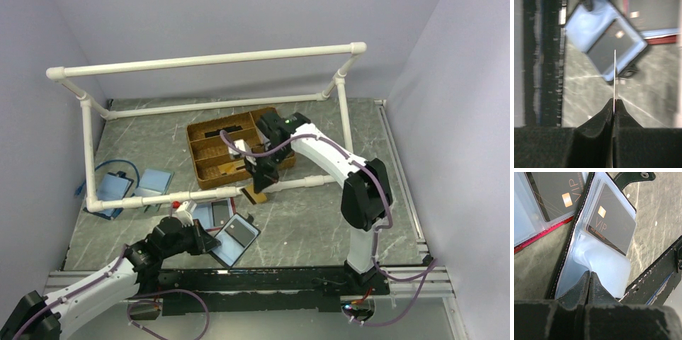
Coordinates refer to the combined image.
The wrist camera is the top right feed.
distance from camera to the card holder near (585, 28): 0.285 metres
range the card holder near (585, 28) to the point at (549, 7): 0.106 metres
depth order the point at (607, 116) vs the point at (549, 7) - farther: The point at (549, 7)
